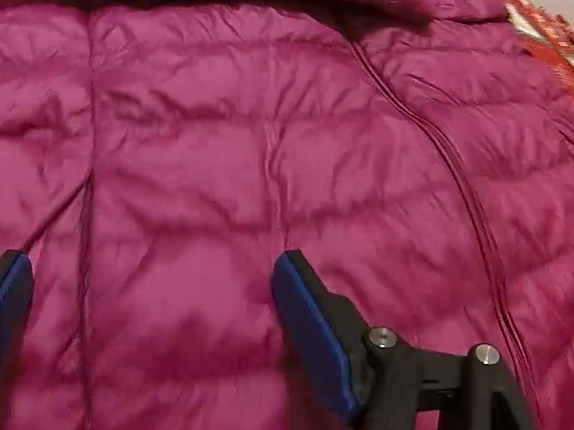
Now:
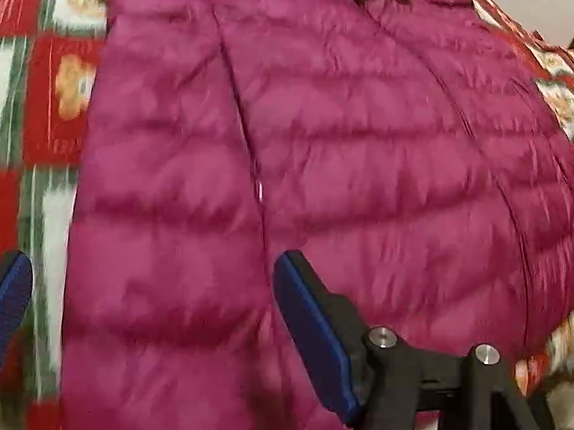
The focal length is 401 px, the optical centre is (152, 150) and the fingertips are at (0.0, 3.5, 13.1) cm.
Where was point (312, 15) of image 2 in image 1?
[265, 82]
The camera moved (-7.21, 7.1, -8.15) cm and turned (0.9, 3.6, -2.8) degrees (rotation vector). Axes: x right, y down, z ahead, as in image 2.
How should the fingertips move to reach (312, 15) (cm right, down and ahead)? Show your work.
Same point in image 1: (265, 82)
Lens distortion: too large to triangulate
Depth: about 25.7 cm
Right of the camera: about 11.4 cm
Down from the camera: about -9.6 cm
From the fingertips = (right, down, depth) - fingertips = (11.4, -9.6, 25.7) - (0.0, 3.5, 13.1) = (11.4, -13.1, 12.6) cm
If I closed now, would that point be between the fingertips? no
